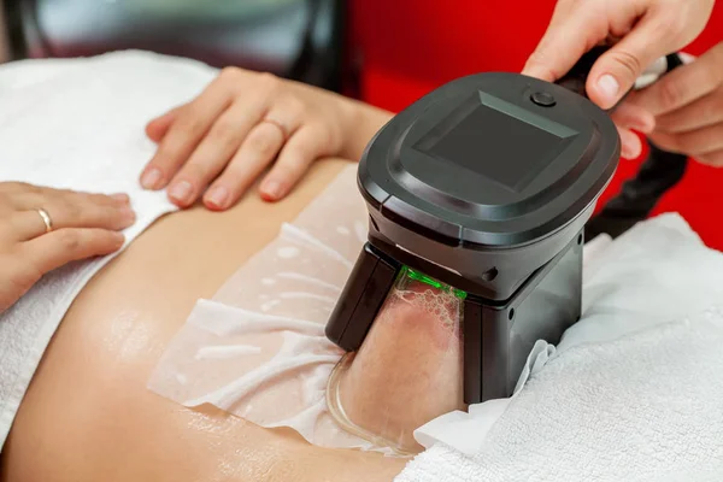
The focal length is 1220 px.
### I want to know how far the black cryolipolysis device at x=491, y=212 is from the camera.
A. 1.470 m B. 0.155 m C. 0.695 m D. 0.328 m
C. 0.695 m

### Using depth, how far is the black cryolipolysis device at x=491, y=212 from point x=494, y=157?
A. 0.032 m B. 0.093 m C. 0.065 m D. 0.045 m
D. 0.045 m

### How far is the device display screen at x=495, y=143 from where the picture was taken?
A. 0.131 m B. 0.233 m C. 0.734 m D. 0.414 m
C. 0.734 m

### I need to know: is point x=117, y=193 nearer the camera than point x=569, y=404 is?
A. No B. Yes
A. No

